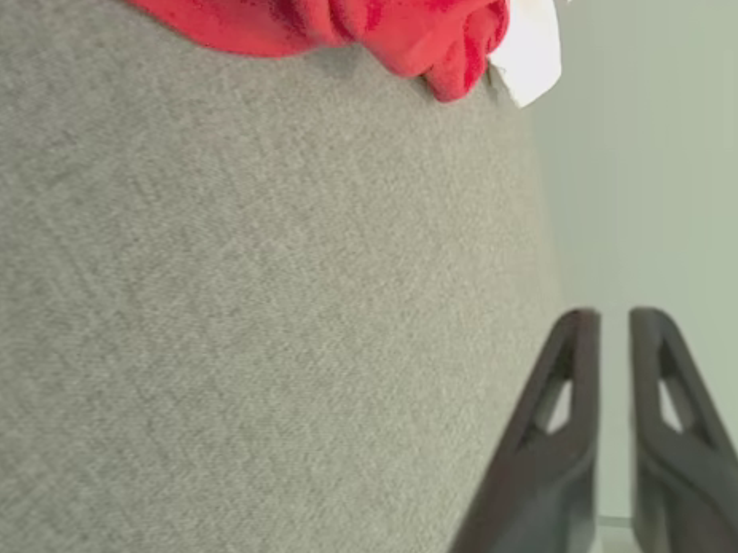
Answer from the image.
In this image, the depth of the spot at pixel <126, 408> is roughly 16.7 cm.
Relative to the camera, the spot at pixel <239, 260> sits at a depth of 18.9 cm.
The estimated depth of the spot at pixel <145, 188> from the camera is 16.7 cm.
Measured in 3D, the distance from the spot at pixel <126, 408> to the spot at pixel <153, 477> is 1.7 cm.
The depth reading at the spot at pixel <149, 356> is 17.0 cm.
